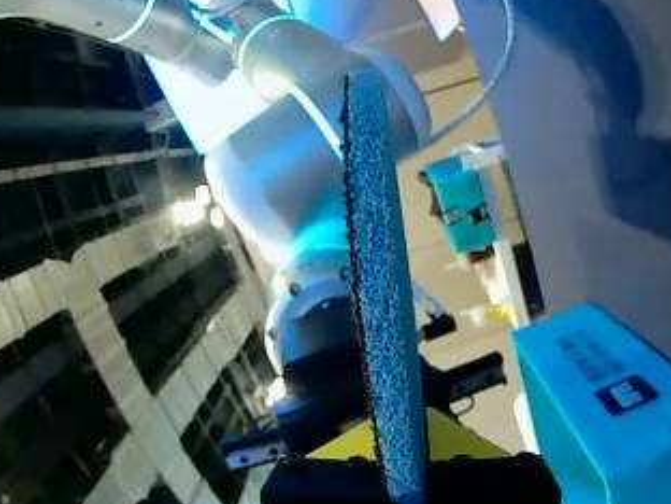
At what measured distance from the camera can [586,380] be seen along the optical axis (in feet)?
1.441

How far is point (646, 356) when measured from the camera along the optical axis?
1.379 feet

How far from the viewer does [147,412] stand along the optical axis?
487.3 centimetres

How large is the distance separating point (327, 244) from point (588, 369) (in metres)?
0.346

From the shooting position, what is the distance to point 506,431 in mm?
2273

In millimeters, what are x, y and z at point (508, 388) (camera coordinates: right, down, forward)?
(981, 807, 2423)

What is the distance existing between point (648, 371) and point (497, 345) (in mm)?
2353

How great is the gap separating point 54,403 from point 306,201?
4624 mm

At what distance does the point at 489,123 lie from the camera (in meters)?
2.111

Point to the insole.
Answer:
(383, 334)

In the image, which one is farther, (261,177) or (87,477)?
(87,477)

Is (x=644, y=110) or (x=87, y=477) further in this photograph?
(x=87, y=477)

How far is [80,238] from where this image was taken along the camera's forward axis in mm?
4746

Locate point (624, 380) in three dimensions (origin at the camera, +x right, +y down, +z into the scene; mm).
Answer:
(303, 142, 401)

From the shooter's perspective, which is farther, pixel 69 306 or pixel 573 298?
pixel 69 306

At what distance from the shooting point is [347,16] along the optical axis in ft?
6.252

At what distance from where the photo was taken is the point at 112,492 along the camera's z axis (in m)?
3.860

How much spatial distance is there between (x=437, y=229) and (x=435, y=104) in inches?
26.55
